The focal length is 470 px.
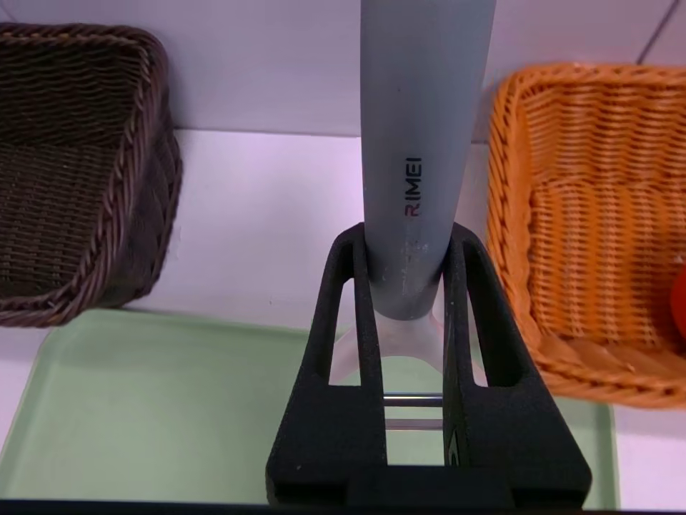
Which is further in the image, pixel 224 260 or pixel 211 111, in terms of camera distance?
pixel 211 111

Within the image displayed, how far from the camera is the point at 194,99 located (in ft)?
1.227

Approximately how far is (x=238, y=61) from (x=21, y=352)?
0.264m

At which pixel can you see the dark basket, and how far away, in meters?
[136, 178], 0.270 meters

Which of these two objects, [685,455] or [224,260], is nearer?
[685,455]

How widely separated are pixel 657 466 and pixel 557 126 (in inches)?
8.70

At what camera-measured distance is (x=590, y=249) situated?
315 millimetres

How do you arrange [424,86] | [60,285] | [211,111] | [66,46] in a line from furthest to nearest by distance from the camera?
[211,111] > [60,285] > [66,46] > [424,86]

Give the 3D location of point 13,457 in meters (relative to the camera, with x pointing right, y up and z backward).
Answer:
(-0.217, -0.132, -0.310)

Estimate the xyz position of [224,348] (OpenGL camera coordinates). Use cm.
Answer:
(-8.2, -6.4, -32.7)

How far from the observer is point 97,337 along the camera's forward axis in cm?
34.0

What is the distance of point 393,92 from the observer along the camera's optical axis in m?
0.077

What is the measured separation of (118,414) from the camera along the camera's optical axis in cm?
31.8

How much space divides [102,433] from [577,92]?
381 millimetres

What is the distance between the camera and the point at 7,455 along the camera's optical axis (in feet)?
1.010

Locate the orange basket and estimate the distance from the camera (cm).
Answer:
(584, 143), 31.4 cm

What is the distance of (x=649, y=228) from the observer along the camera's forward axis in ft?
1.038

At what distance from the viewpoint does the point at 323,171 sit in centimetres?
38.0

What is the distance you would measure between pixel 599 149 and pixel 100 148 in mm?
392
